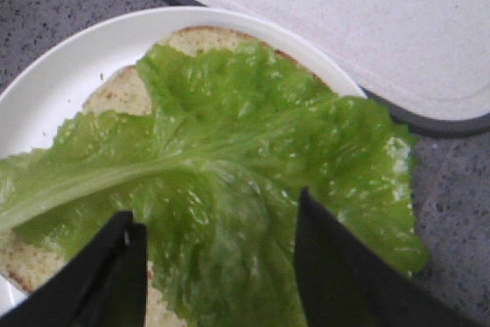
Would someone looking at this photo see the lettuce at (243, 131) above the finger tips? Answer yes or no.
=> Yes.
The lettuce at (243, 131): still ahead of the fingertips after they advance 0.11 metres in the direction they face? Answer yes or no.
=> No.
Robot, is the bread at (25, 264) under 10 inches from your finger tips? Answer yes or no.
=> Yes.
